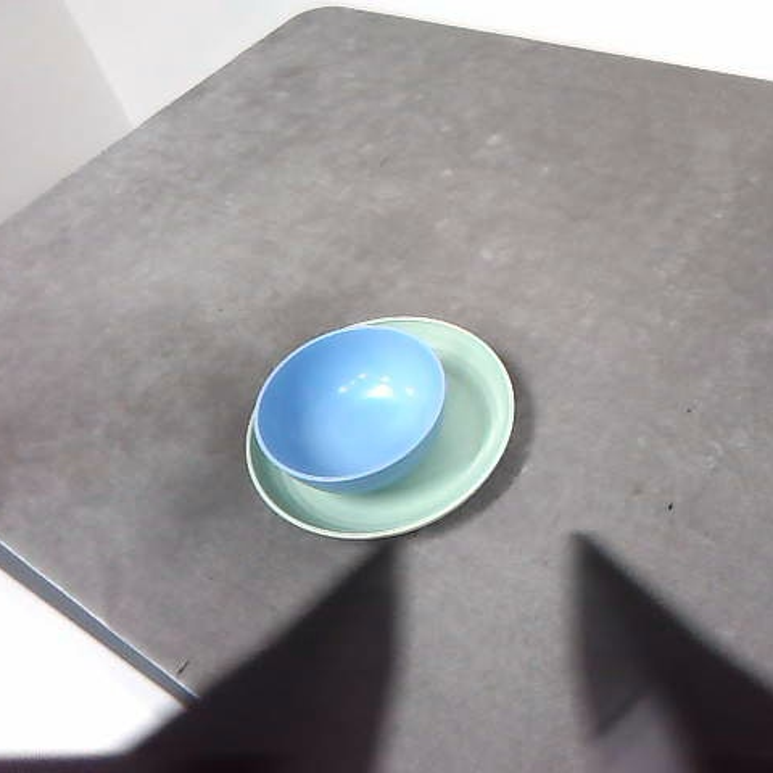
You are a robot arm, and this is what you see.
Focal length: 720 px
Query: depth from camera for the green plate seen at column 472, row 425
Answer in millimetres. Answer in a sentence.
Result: The camera is separated from the green plate seen at column 472, row 425 by 540 millimetres.
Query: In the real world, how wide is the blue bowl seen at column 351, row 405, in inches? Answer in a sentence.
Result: The width of the blue bowl seen at column 351, row 405 is 5.1 inches.
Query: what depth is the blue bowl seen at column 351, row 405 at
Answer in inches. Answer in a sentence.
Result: Measured from the camera, the blue bowl seen at column 351, row 405 is 21.9 inches away.
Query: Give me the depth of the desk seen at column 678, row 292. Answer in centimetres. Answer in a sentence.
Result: Along the camera's viewing axis, the desk seen at column 678, row 292 is 60.8 centimetres out.
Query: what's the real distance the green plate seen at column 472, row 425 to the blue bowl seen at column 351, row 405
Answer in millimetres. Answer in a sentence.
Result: The green plate seen at column 472, row 425 and the blue bowl seen at column 351, row 405 sit about 96 millimetres from each other.
